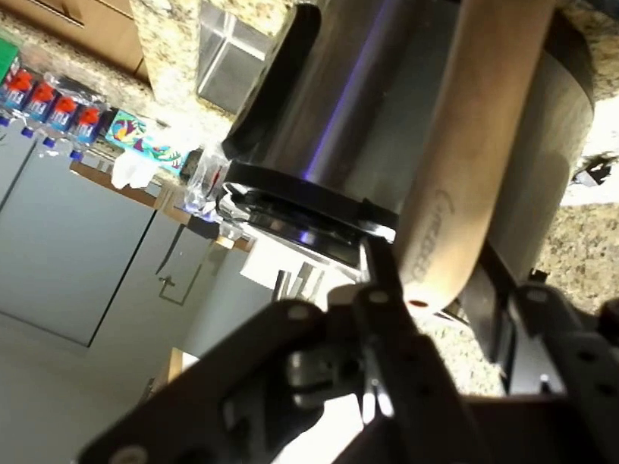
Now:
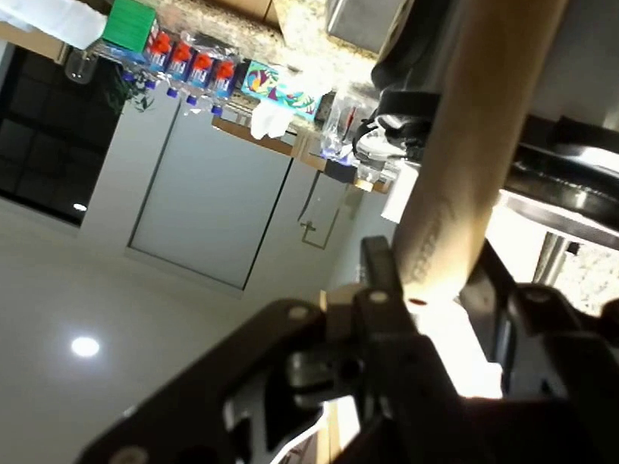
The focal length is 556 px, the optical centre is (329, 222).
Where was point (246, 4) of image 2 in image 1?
[118, 55]
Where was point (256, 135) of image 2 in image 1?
[117, 184]
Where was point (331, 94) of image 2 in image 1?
[198, 151]
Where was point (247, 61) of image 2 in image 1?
[114, 109]
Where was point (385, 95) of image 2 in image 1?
[232, 165]
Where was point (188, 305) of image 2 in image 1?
[21, 363]
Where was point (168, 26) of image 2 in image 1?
[31, 65]
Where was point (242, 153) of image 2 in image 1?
[100, 200]
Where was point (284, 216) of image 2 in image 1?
[141, 269]
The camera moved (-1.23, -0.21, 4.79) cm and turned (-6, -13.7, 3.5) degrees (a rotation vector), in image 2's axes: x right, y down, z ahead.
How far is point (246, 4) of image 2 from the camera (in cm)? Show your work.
Same point in image 1: (118, 55)
Lens distortion: small
Without the rotation = (118, 55) rotated by (6, 13.7, -3.5) degrees = (244, 11)
Shift in y = 11 - 4 = 7 px, too small to triangulate
Estimated depth: about 126.8 cm
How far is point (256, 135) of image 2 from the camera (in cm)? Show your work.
Same point in image 1: (117, 184)
Lens distortion: small
Without the rotation = (117, 184) rotated by (6, 13.7, -3.5) degrees = (254, 137)
Shift in x = 254 - 256 = -2 px, too small to triangulate
Estimated depth: about 166.4 cm
